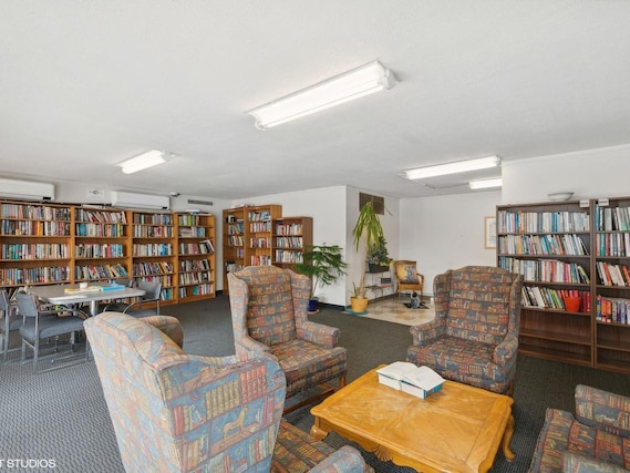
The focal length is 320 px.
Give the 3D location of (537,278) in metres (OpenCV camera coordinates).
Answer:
(2.67, 0.50, 3.86)

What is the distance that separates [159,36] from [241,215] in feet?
20.7

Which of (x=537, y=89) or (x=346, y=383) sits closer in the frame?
(x=537, y=89)

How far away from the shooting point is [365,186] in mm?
6289

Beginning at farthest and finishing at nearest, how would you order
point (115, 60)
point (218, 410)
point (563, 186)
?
point (563, 186)
point (115, 60)
point (218, 410)

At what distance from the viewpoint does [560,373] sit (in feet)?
10.9

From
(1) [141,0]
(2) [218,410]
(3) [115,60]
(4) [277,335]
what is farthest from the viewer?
(4) [277,335]

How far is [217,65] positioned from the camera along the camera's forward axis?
6.42 ft

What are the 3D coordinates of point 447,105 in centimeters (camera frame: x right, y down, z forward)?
(103, -102, 251)

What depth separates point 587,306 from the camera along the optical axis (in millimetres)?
3593

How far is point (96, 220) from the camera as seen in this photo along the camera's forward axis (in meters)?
6.02

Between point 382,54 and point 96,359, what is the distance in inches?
79.7

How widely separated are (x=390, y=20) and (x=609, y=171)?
3.63m

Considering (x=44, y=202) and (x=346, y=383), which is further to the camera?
(x=44, y=202)

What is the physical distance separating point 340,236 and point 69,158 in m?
4.31

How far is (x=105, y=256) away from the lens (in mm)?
6103

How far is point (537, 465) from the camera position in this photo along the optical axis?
1.37 metres

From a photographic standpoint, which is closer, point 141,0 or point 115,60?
point 141,0

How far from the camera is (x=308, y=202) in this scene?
677 centimetres

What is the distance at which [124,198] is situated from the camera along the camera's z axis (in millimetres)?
6170

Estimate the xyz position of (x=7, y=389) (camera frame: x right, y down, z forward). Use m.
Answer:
(-2.80, 1.39, 2.99)

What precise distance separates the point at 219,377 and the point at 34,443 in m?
2.21

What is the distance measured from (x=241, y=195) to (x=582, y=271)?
6.33 m
